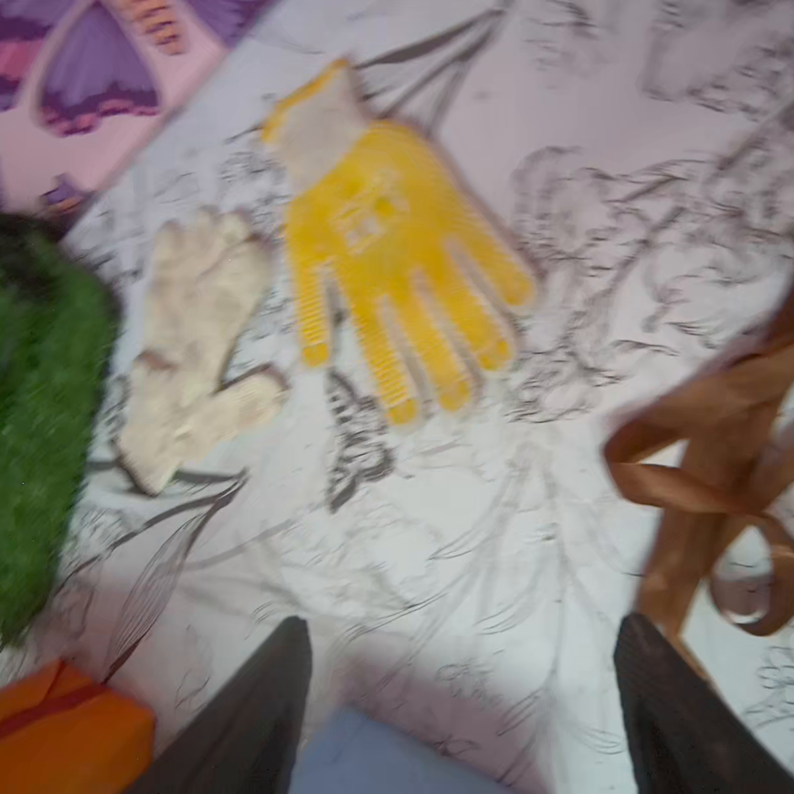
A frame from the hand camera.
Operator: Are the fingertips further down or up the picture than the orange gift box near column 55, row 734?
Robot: Up.
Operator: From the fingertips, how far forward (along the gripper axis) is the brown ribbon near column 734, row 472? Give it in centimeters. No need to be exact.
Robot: 11 cm.
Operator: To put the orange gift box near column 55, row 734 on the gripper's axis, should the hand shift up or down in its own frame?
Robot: Down.
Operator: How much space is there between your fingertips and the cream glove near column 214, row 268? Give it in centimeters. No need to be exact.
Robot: 33 cm.
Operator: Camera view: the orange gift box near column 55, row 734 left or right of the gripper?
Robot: Left.
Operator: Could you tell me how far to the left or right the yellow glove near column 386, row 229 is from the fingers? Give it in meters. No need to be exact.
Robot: 0.05 m left.
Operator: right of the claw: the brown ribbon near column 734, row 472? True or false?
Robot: True.
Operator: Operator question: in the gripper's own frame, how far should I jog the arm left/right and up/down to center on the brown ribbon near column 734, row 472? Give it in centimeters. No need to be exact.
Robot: 13 cm right; 4 cm down.
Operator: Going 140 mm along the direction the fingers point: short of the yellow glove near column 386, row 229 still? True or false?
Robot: True.
